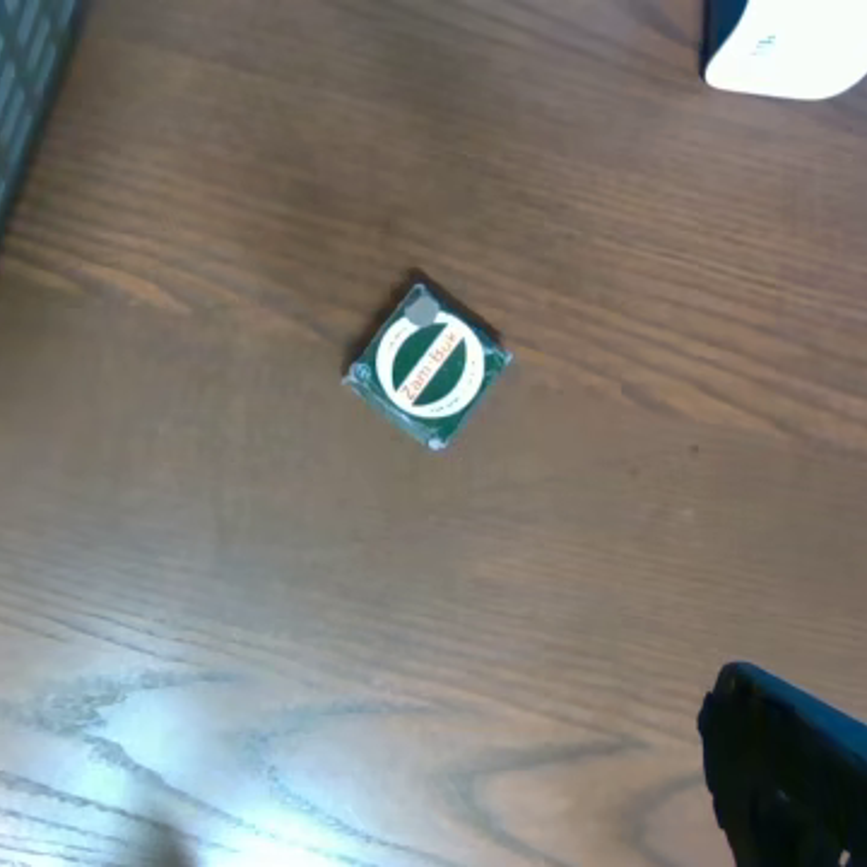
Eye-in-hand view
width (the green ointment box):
0.065 m.
